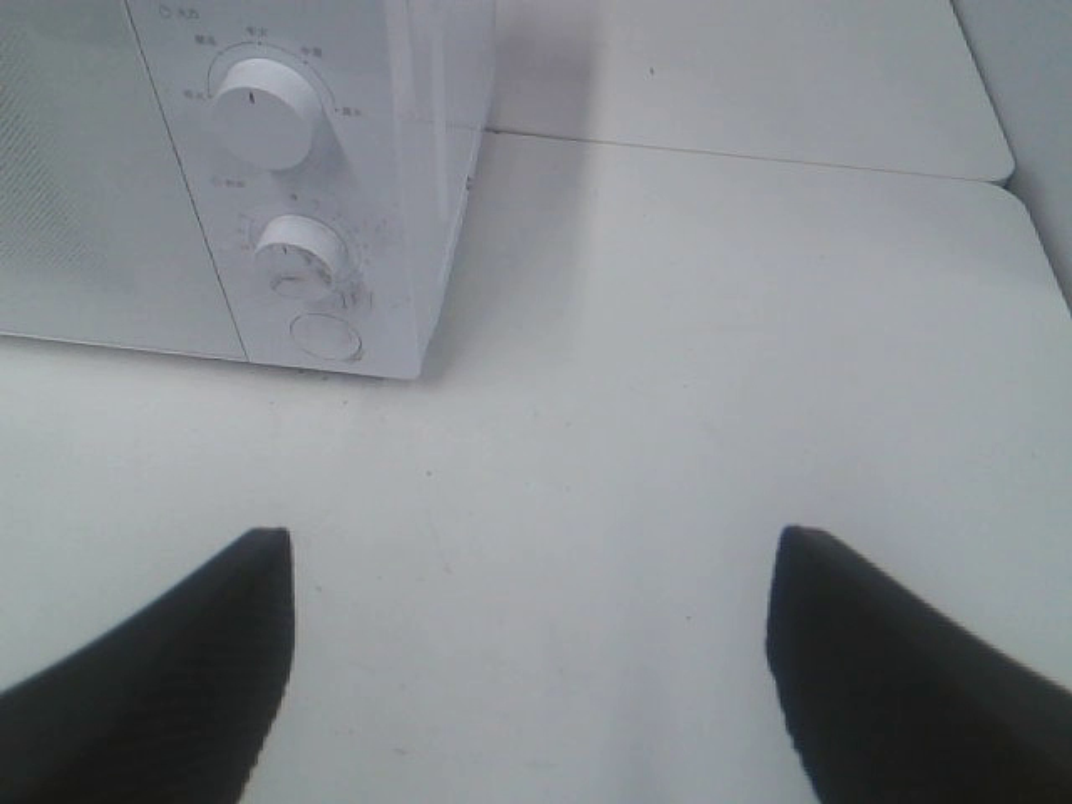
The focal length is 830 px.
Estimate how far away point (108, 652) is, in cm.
8.3
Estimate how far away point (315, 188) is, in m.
0.349
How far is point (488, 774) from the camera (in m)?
0.347
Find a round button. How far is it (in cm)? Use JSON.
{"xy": [265, 108], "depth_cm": 30.1}
